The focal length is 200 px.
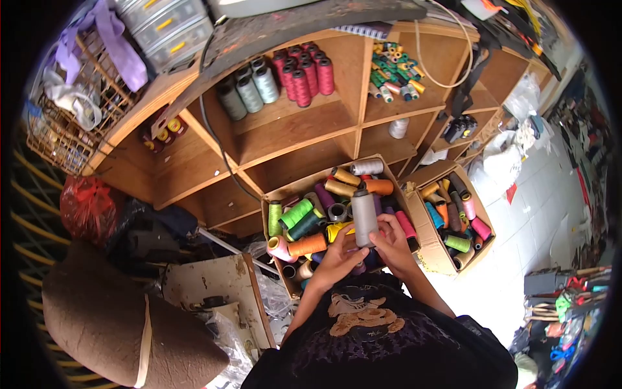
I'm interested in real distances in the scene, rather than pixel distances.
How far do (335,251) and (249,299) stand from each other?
44.9 centimetres

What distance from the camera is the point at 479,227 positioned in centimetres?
62.6

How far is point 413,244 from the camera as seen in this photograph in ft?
1.83

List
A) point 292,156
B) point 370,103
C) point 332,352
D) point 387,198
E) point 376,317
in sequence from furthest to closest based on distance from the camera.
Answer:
1. point 292,156
2. point 387,198
3. point 370,103
4. point 376,317
5. point 332,352

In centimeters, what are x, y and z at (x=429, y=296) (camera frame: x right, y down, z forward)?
(22.4, 19.0, 31.0)

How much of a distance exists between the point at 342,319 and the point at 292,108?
20.66 inches

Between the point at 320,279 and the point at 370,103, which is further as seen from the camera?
the point at 370,103

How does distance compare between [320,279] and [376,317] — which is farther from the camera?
[320,279]

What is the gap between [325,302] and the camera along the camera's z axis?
1.152 feet

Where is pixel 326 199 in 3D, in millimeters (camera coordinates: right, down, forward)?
(36, 0, 628)

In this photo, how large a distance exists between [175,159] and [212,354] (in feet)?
1.93

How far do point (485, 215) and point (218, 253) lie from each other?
4.440 feet

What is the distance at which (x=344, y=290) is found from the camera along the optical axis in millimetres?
367

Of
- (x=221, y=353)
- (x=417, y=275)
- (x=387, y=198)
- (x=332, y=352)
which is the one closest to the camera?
(x=332, y=352)

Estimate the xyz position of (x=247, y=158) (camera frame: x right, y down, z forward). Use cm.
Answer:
(-17.3, -10.5, 48.1)

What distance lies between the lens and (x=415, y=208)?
0.69 meters

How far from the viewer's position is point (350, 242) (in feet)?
1.41

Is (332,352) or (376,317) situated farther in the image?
(376,317)

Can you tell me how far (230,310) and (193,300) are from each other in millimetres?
256

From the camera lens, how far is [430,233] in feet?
2.06

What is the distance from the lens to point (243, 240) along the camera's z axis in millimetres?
1178

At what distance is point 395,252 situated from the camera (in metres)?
0.34

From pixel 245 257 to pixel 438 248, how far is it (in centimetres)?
71.1
